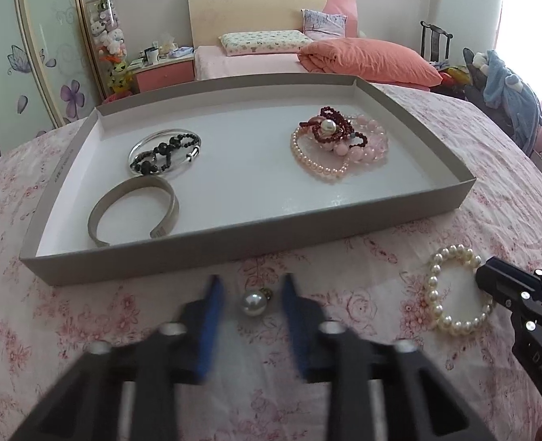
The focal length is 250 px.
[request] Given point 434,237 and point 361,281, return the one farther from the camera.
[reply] point 434,237
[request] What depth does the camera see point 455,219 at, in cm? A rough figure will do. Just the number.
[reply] 17
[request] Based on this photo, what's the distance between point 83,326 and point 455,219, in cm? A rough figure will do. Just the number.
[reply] 28
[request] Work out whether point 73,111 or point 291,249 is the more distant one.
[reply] point 73,111
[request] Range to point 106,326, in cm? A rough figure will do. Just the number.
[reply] 11
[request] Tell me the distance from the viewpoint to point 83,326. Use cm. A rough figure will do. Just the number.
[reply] 10
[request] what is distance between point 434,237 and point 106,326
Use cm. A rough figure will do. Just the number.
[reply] 22
